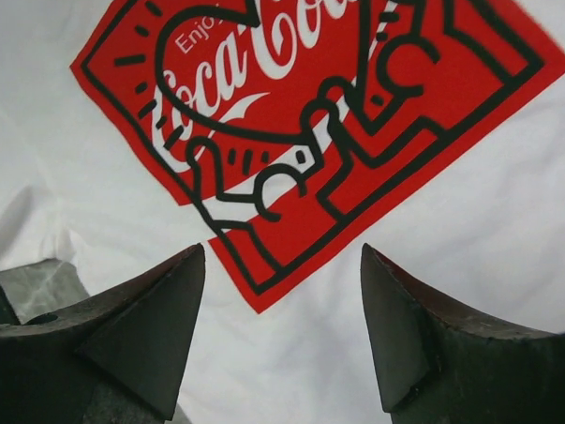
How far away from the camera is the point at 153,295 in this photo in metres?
0.098

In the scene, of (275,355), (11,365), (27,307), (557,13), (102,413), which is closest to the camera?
(11,365)

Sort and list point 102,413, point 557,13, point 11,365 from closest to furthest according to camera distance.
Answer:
point 11,365
point 102,413
point 557,13

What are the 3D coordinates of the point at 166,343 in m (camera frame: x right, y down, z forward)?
(-0.034, 0.038, 0.108)

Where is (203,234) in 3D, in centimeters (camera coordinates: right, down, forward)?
(-6.0, 1.7, 28.5)

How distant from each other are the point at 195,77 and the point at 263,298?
0.171m

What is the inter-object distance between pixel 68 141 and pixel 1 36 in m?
0.110

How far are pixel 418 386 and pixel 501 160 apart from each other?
192 mm

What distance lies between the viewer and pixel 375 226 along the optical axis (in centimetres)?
24.7

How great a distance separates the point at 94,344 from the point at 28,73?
0.336 meters

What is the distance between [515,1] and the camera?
8.29 inches

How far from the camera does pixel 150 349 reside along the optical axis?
0.096m

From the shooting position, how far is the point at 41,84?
313mm

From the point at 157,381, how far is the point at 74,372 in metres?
0.042

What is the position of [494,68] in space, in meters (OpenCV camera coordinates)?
(0.129, -0.087, 0.217)

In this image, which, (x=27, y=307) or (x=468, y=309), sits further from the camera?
(x=27, y=307)

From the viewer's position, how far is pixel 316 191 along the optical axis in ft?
0.841

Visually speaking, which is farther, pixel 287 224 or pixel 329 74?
pixel 287 224

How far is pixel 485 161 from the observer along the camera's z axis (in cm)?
22.4

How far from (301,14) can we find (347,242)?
15.7 centimetres

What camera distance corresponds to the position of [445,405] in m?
0.065

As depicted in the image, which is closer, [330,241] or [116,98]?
[330,241]

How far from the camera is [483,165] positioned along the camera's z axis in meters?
0.225
